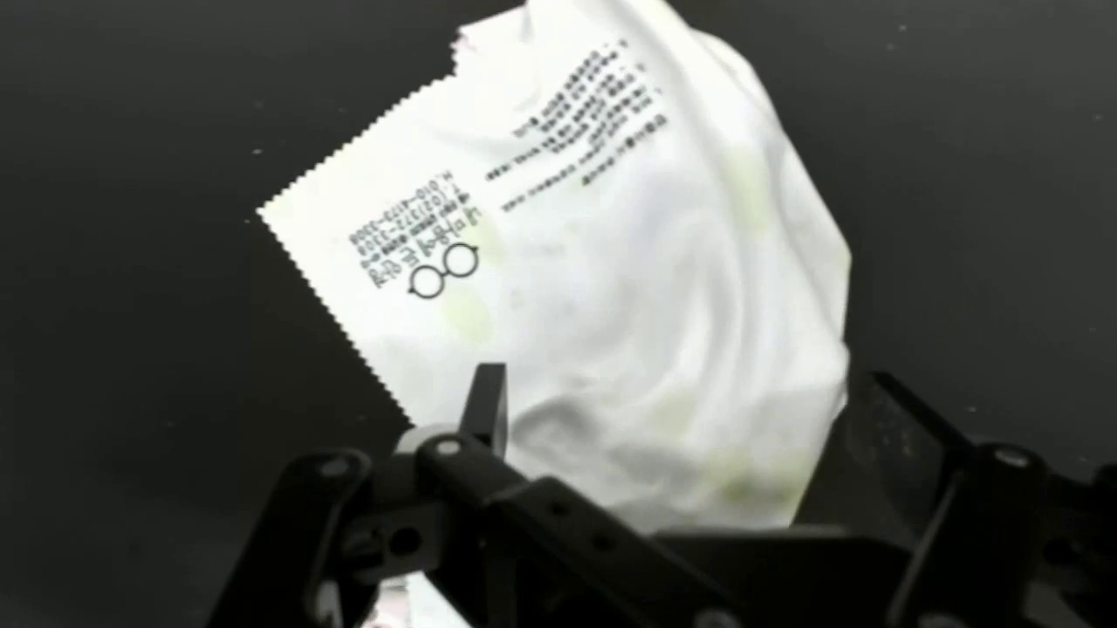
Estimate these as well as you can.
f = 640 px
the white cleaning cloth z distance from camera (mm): 179
